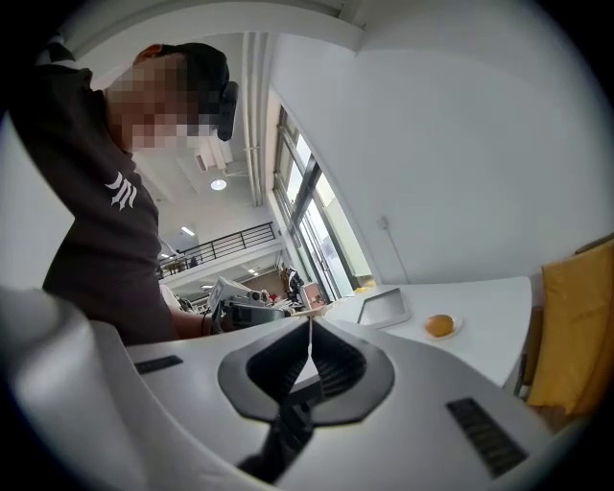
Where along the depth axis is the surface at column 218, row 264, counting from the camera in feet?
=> 17.7
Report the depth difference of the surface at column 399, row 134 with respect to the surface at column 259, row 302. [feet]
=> 1.3
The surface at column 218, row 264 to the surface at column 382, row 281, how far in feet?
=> 19.9
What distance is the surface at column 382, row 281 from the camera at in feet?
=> 4.4
